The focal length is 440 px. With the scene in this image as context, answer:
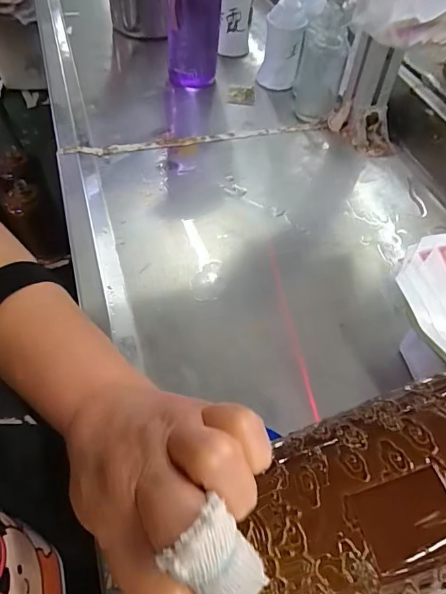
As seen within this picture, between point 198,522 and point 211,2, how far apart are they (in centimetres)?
62.4

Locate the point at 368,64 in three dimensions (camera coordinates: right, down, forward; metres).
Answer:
(0.172, -0.275, 0.548)

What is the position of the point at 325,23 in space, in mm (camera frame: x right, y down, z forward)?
(127, -342, 579)

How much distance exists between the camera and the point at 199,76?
0.643 m

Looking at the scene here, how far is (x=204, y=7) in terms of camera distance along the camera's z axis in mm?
579

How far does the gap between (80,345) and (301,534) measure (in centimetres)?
15.1

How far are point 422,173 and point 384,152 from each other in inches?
2.41

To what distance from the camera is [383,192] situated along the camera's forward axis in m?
0.527

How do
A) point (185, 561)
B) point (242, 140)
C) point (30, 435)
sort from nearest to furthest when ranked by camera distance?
point (185, 561) < point (30, 435) < point (242, 140)

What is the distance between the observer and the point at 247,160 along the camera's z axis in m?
0.628

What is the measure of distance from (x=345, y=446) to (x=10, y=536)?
0.643 feet

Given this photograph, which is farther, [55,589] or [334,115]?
[334,115]

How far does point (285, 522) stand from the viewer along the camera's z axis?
18.2cm

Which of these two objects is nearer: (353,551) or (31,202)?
(353,551)

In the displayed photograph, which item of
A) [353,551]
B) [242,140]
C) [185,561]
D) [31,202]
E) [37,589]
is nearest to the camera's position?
[185,561]

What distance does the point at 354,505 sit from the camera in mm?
184

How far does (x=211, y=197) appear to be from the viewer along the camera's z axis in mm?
608

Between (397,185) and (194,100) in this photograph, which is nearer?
(397,185)

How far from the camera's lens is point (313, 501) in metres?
0.185

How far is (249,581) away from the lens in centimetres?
15.7

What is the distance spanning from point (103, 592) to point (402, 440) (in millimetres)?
193

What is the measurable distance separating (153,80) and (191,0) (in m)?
0.119

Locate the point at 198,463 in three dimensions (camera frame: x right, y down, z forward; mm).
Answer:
(-9, 61, 157)
